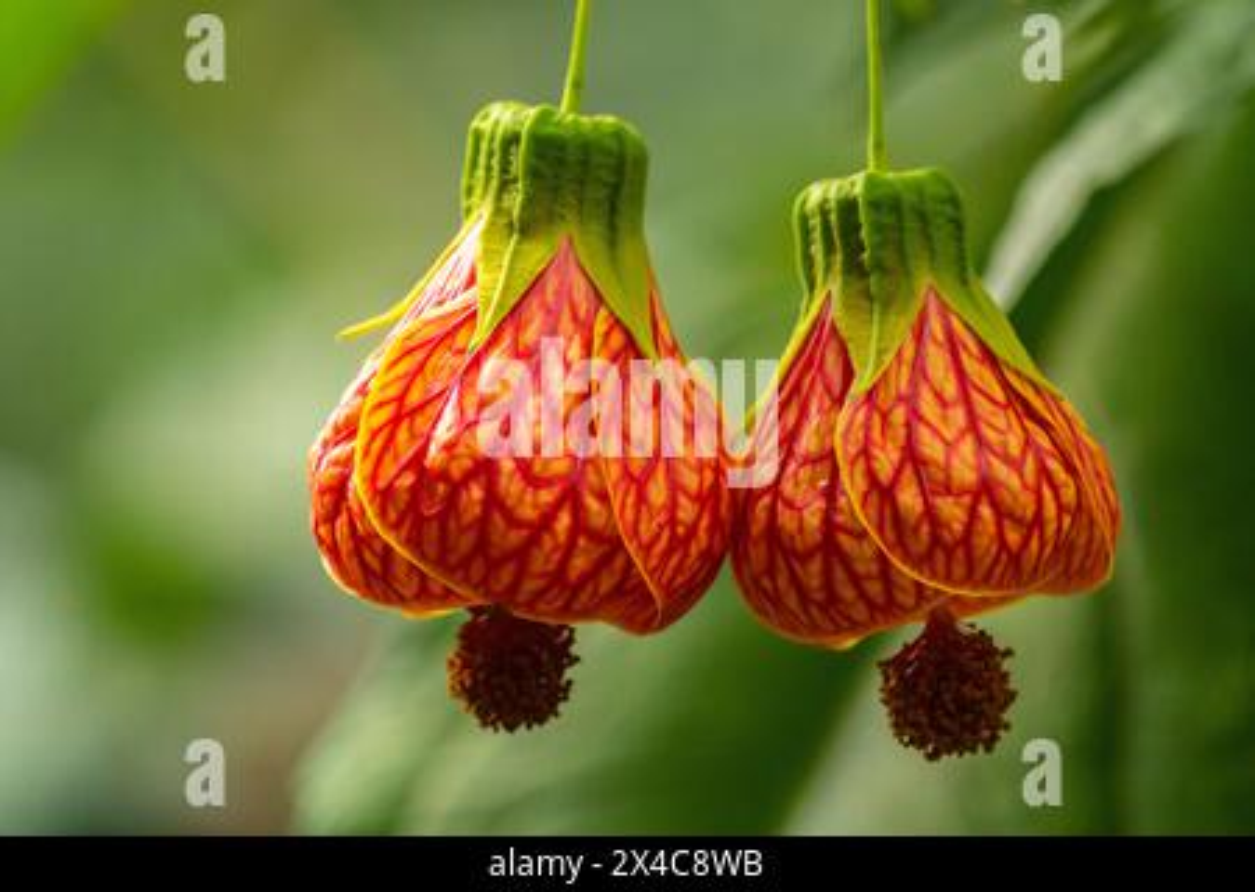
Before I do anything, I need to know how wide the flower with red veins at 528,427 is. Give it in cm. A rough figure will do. 2 centimetres
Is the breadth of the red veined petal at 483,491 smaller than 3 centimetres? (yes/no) Yes
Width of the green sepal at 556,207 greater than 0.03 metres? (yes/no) No
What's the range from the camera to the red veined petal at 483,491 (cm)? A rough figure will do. 21 centimetres
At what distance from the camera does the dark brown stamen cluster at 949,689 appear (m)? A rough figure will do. 0.22 metres
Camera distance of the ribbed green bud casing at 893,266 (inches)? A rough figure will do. 9 inches
